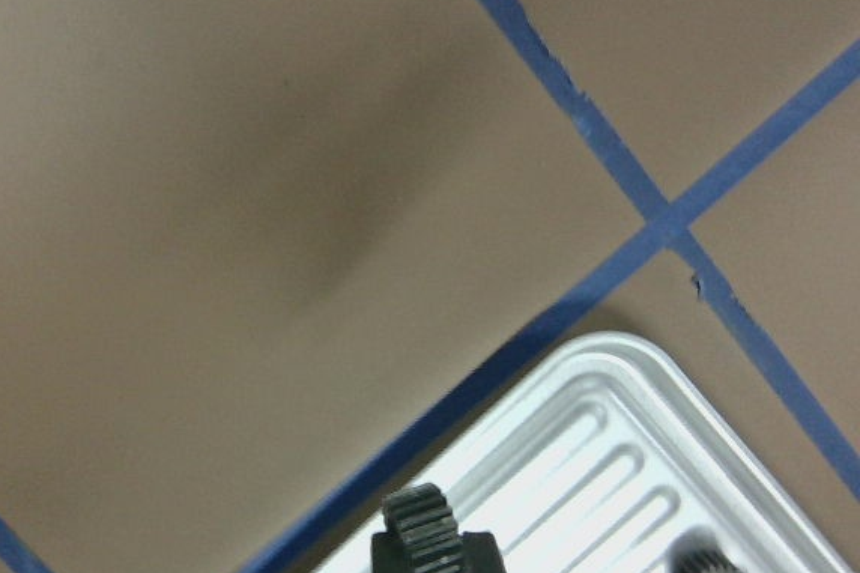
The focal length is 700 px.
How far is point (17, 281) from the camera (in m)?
0.23
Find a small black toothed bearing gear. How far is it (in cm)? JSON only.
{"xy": [417, 513], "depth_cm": 15.5}
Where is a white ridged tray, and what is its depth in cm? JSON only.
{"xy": [605, 457], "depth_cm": 24.0}
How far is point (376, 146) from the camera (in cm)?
22.7
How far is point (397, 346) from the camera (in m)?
0.23
